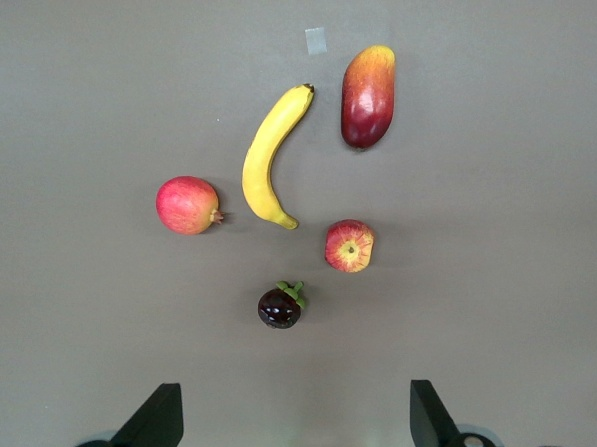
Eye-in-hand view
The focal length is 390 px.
If the picture were flipped upside down, would the banana be below the apple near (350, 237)?
a. no
b. yes

b

With the camera's leftward direction counted as positive, is the sideways correction the gripper needs to line up with the apple positive or negative?
a. positive
b. negative

b

If objects were handed over in order from the top of the image to the bottom, which of the banana or the apple would be handed over last?
a. the apple
b. the banana

a

If the gripper was sweeping leftward in the camera view to line up with the apple and stopped now, which describes its error, overshot or stopped short?
a. overshot
b. stopped short

a

